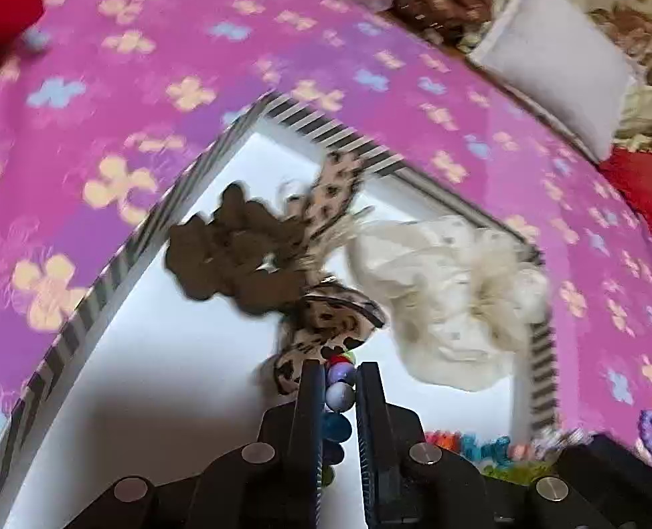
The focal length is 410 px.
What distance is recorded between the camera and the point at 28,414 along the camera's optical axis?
10.5 centimetres

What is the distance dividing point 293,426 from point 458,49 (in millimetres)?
872

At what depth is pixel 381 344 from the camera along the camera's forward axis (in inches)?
8.42

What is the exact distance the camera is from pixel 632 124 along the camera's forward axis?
0.82m

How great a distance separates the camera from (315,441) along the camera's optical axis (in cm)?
8.3

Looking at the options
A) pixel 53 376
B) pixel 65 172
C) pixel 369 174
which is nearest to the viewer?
pixel 53 376

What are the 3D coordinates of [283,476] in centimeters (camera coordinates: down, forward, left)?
(4.2, 7.4, 0.9)

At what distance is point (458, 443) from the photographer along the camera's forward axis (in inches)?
6.79

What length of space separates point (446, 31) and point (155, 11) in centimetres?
61.3

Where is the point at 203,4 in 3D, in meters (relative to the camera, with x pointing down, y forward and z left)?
(-0.282, 0.368, 0.134)

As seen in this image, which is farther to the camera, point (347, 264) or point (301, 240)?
point (347, 264)

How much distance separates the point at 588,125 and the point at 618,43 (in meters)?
0.33

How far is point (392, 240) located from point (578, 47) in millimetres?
886

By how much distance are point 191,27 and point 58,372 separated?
0.34 metres

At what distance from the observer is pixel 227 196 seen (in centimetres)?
18.6

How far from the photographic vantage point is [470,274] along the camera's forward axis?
22.2 cm

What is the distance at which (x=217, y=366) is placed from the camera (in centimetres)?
17.1

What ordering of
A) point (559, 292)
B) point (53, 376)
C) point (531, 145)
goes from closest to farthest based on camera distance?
1. point (53, 376)
2. point (559, 292)
3. point (531, 145)

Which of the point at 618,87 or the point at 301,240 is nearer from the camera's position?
the point at 301,240

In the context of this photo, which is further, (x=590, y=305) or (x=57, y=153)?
(x=590, y=305)

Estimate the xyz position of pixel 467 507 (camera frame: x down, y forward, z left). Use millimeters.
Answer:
(41, 59, -24)

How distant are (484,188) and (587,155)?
613mm

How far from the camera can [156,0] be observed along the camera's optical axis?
0.33m
